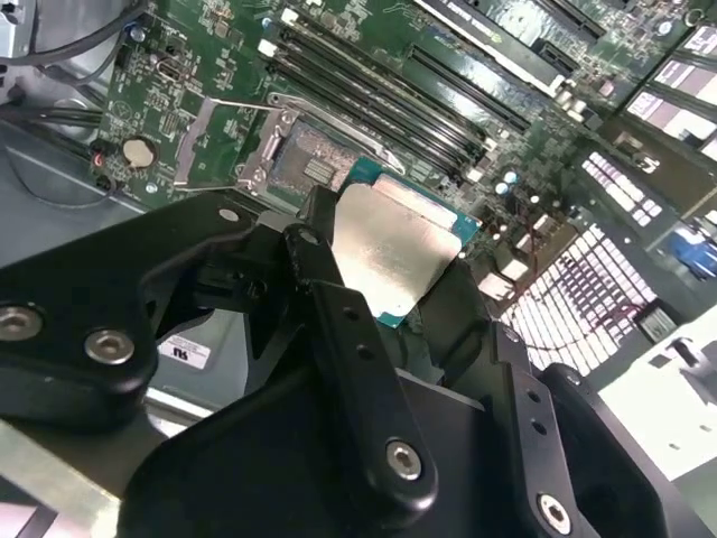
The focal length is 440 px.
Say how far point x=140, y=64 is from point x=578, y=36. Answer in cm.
around 26.5 cm
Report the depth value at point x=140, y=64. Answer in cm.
around 27.5 cm
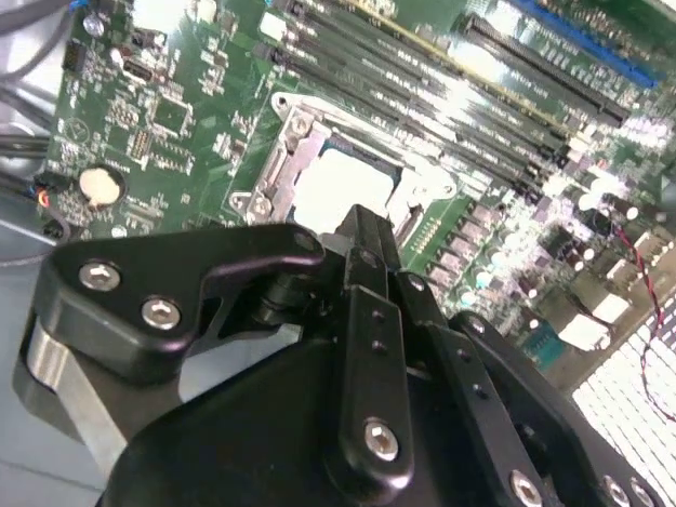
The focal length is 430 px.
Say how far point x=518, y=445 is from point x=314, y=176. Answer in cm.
around 16.2 cm
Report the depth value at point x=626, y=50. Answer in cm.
around 18.8 cm
